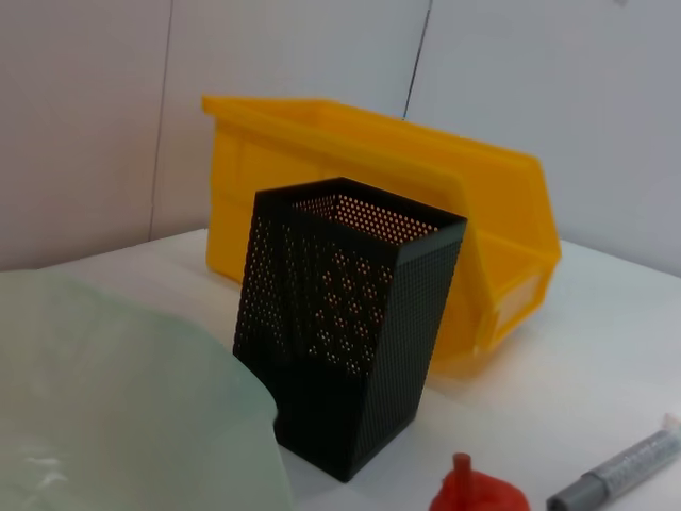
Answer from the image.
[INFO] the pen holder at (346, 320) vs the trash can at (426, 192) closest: the pen holder
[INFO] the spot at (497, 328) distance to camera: 14.2 inches
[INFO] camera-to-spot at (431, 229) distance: 11.9 inches
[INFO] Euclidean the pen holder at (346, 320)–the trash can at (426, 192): 4.4 inches
